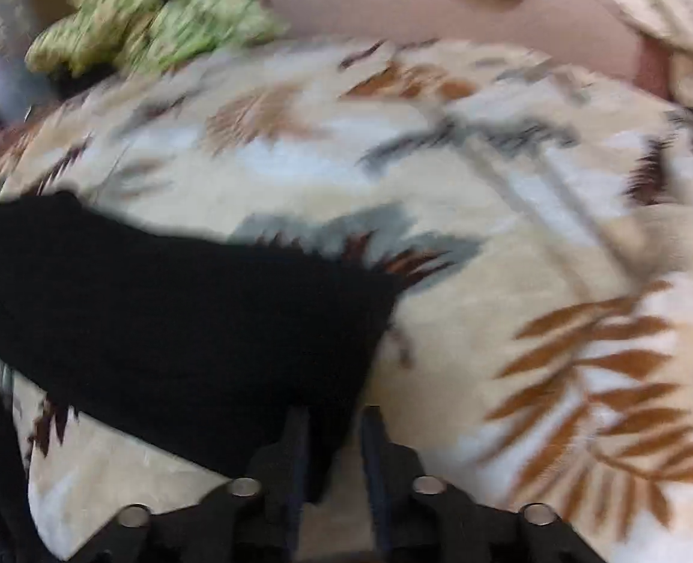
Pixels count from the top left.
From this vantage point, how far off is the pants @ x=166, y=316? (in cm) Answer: Close to 18 cm.
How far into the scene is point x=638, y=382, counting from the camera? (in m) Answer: Approximately 0.12 m.
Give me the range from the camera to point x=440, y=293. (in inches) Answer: Maybe 7 in.
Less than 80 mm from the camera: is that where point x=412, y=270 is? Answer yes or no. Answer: no
